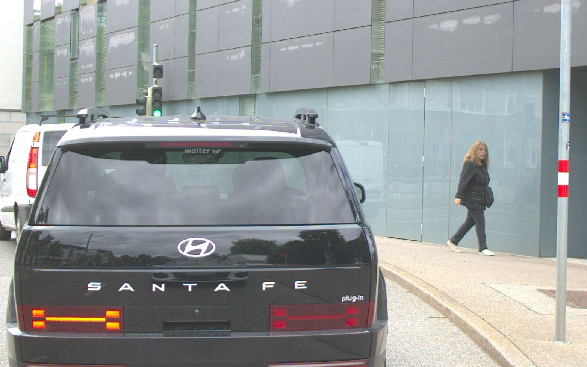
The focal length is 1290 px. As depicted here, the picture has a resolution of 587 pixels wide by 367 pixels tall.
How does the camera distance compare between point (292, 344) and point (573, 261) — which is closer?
point (292, 344)

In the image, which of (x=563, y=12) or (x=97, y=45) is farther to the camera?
(x=97, y=45)

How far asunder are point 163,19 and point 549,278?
21.2 m

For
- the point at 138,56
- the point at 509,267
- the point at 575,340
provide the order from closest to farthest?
1. the point at 575,340
2. the point at 509,267
3. the point at 138,56

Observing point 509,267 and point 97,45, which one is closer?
point 509,267

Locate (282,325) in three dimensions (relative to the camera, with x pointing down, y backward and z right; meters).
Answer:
(0.61, -5.60, -0.05)

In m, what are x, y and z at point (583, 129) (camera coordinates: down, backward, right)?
(-0.80, -19.23, 4.33)

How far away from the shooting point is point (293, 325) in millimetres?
5654

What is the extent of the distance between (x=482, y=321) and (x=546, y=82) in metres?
9.16

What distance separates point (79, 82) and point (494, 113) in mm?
24202

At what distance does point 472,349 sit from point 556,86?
9.71 meters

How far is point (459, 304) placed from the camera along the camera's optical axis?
12.0 metres

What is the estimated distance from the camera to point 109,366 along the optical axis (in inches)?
221

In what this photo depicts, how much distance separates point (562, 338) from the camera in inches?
393

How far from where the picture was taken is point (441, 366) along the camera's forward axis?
9.19 metres

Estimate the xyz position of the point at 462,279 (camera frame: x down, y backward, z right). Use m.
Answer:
(1.07, -14.38, 1.88)

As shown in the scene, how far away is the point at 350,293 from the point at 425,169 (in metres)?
16.8

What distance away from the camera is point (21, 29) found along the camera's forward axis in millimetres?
53852

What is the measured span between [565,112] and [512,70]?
1102mm

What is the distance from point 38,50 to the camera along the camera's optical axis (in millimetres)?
54170

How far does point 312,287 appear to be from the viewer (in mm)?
5616

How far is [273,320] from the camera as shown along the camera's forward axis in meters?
5.65

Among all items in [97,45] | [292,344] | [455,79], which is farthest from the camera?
[97,45]
